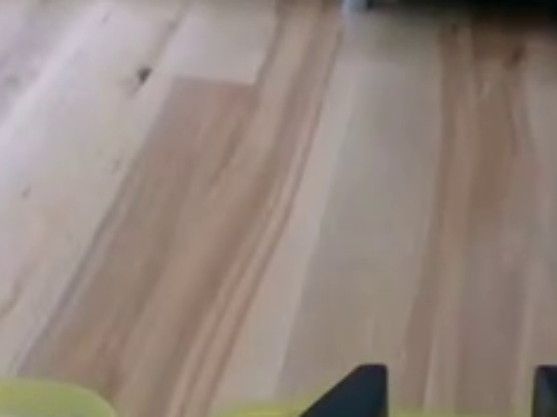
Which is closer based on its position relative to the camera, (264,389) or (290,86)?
(264,389)

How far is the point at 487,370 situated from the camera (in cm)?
22.6

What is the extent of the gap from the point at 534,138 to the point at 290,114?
0.100 m

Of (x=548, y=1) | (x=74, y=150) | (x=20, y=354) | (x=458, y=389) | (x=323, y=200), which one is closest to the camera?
(x=458, y=389)

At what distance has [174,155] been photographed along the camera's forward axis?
309 mm

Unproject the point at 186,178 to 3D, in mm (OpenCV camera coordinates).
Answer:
(-33, -11, 299)

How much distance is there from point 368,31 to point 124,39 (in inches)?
4.38

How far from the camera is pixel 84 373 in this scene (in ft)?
0.781

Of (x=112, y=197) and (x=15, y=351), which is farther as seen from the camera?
(x=112, y=197)

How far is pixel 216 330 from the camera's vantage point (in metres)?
0.245

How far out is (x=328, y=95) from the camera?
0.332 metres

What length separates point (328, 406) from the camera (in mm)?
90

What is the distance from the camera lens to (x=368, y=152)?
0.994ft

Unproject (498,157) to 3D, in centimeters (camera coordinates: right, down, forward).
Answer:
(8.7, -2.0, 29.6)

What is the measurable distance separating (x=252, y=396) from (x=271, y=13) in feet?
0.704

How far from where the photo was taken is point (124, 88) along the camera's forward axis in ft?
1.121

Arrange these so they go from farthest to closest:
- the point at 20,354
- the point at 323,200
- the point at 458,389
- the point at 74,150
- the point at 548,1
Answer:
the point at 548,1 > the point at 74,150 > the point at 323,200 > the point at 20,354 > the point at 458,389

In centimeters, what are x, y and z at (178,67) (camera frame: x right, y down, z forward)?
(-4.1, -6.1, 35.2)

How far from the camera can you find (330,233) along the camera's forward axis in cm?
27.3

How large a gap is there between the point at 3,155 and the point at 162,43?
0.300 feet

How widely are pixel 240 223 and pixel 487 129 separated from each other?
11.0cm

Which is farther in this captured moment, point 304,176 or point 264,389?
point 304,176

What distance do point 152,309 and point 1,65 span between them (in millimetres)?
161
